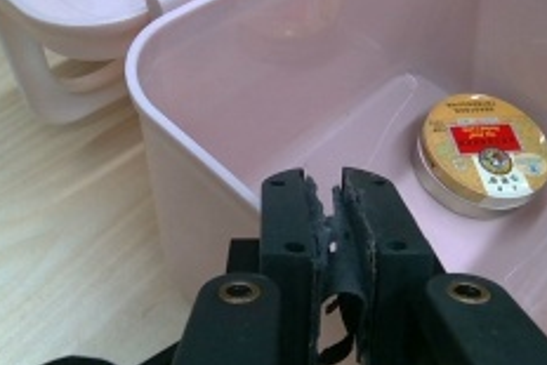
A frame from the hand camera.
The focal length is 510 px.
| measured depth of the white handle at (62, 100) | 10 inches |
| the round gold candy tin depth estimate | 11 inches |
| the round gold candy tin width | 3 inches |
